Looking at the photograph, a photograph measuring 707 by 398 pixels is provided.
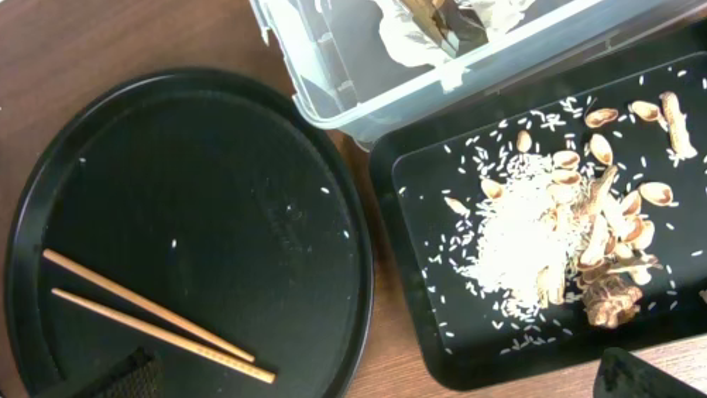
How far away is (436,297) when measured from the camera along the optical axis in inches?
13.70

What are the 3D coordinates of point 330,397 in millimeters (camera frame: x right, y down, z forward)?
(-17, 155, 358)

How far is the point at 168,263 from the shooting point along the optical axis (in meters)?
0.420

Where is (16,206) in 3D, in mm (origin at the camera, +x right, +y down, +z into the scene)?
(-325, 8, 454)

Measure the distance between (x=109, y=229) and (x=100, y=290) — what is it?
2.26 inches

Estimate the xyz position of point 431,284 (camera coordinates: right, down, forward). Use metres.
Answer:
(0.060, 0.066, 0.350)

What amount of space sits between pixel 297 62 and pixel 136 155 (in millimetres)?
226

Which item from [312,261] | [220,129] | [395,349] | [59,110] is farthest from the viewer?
[59,110]

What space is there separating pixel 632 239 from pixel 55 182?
50.8 centimetres

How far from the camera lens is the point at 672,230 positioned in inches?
11.97

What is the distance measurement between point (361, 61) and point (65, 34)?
1.077 feet

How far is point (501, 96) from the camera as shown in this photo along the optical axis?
0.329 m

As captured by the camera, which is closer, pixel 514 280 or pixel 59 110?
pixel 514 280

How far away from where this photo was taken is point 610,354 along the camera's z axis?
8.7cm

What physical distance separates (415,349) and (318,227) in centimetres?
12.4

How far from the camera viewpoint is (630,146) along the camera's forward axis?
1.039 ft

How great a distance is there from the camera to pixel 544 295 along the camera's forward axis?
12.72 inches

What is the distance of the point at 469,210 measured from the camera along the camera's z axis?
34.6cm

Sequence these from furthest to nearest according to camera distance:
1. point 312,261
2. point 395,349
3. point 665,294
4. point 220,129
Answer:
point 220,129
point 312,261
point 395,349
point 665,294

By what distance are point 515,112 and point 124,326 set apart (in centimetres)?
38.9

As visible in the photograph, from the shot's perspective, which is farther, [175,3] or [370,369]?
[175,3]

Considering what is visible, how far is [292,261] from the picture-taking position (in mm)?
385

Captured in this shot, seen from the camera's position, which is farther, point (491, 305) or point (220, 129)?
point (220, 129)
